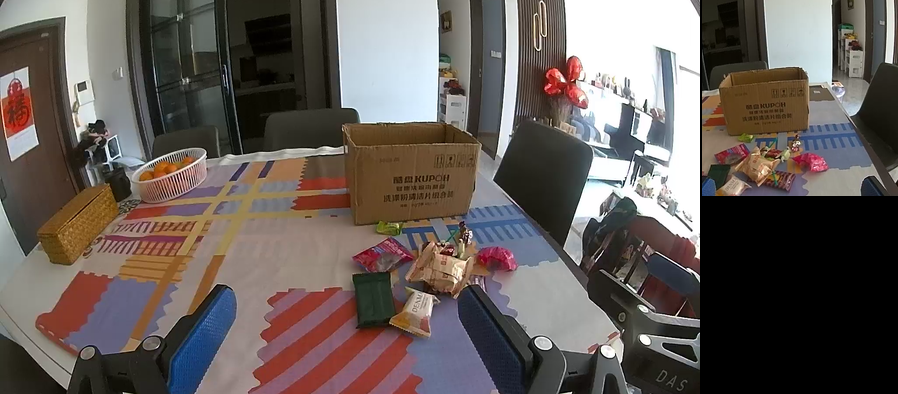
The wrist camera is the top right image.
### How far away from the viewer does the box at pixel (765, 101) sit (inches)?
It's roughly 17.5 in from the lens.

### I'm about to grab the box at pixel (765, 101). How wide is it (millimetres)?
I'd say 231 mm.

